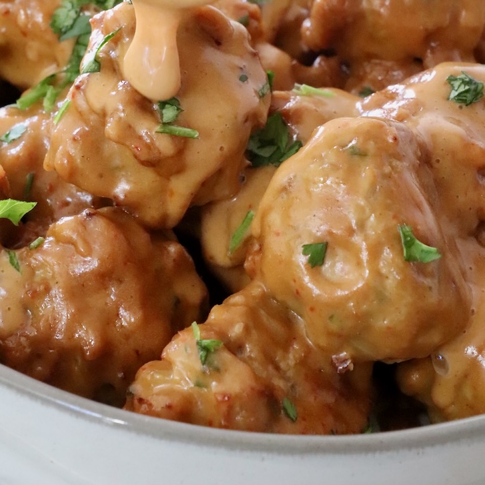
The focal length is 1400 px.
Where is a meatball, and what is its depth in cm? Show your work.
Pixel: (252, 374)
Opposite edges: (146, 364), (369, 388)
Span in pixels = √((369 - 146)² + (388 - 364)²) = 224 px
Physical span ≈ 3.9 cm
Distance = focal length × physical span / span in pixels = 1400 × 3.9 / 224 = 24.4 cm
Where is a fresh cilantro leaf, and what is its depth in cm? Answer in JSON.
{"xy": [3, 208], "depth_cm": 25.5}
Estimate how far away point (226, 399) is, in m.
0.232
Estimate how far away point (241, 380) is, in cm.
23.5
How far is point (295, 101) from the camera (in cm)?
27.9
